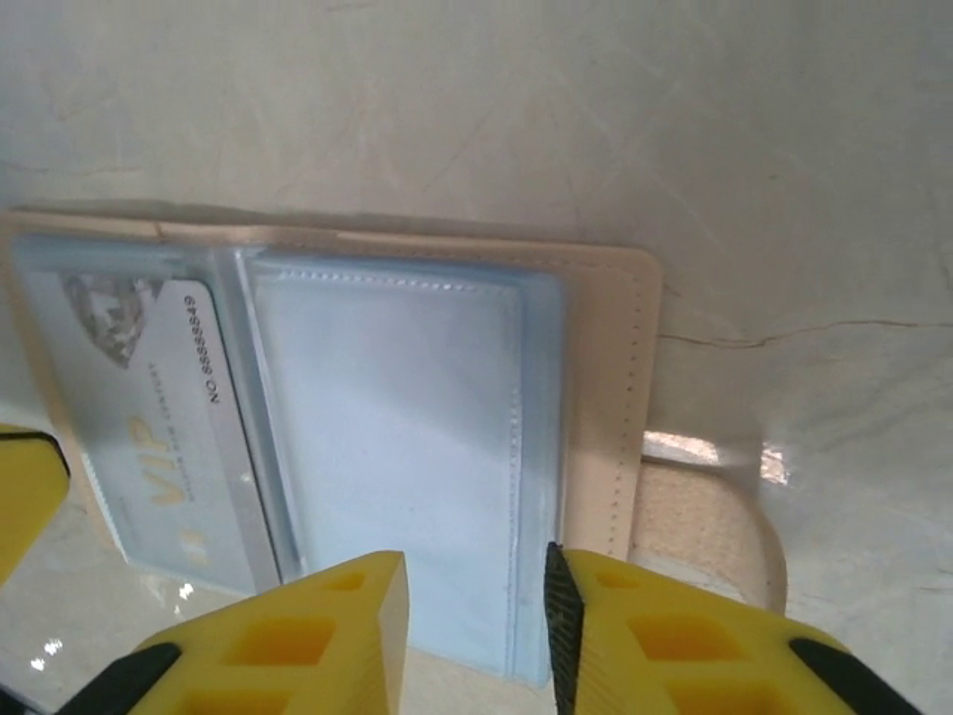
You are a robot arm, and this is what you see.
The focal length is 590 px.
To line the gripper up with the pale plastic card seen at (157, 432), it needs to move 0.082 m to the left.
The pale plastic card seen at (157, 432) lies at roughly 0.150 m from the camera.
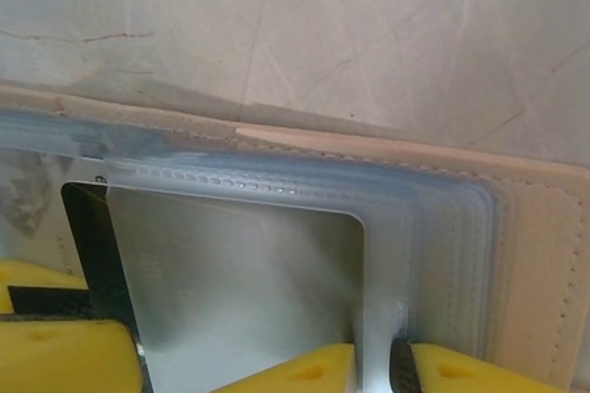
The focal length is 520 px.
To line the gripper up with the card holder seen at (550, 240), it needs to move 0.025 m to the right.
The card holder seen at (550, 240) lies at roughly 0.078 m from the camera.
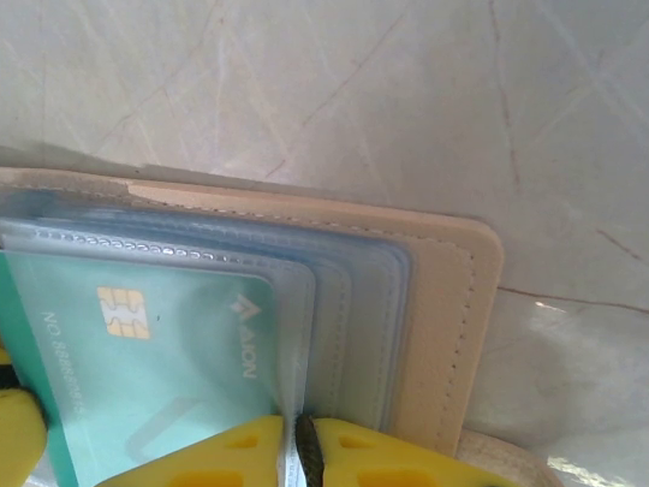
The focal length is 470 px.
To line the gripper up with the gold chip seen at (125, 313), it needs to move 0.030 m to the left.
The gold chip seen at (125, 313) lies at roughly 0.081 m from the camera.
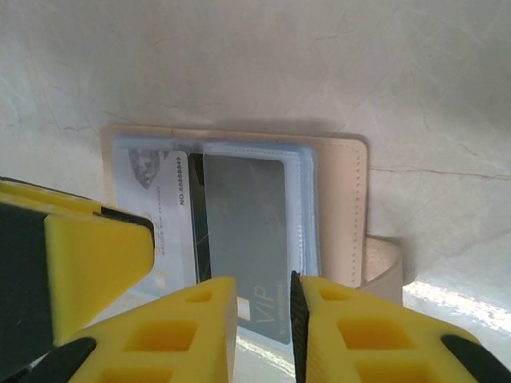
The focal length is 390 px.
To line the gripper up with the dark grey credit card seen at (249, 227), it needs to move 0.006 m to the left.
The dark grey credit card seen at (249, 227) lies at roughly 0.180 m from the camera.
